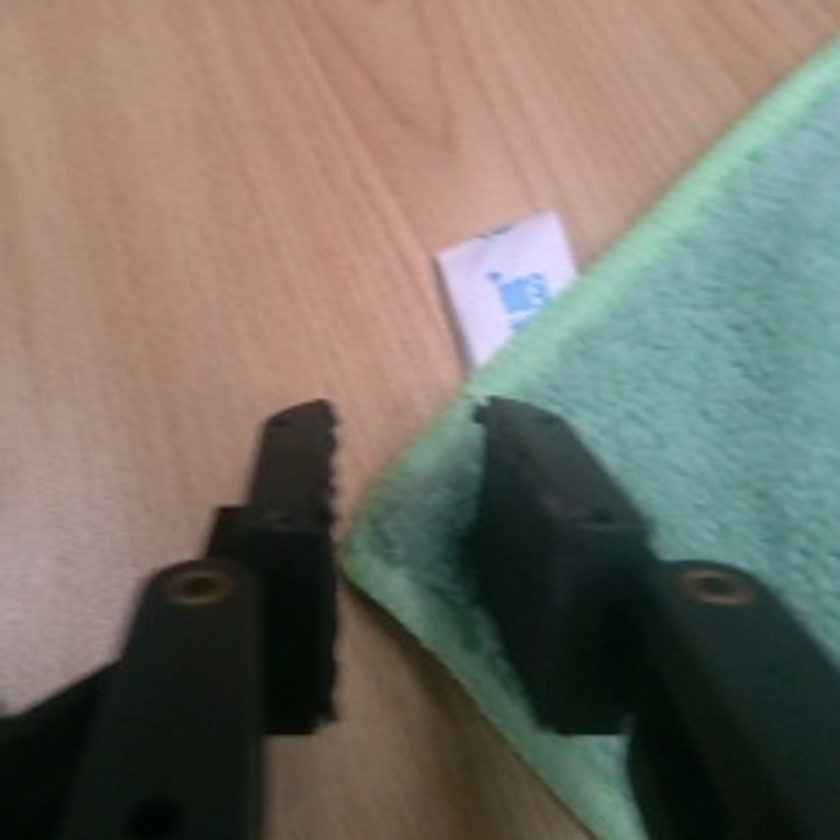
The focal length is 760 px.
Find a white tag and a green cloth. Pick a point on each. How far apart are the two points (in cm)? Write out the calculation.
White tag: at (505, 271), depth ≈ 13.0 cm
Green cloth: at (810, 358), depth ≈ 11.4 cm
Difference across the image ≈ 4.6 cm
Depth difference = 13.0 − 11.4 = 1.6 cm
Straight-line distance = √(difference across the image² + depth difference²) = √(4.6² + 1.6²) = 4.9 cm
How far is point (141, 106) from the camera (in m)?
0.149
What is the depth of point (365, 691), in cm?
10.9
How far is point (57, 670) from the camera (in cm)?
11.3
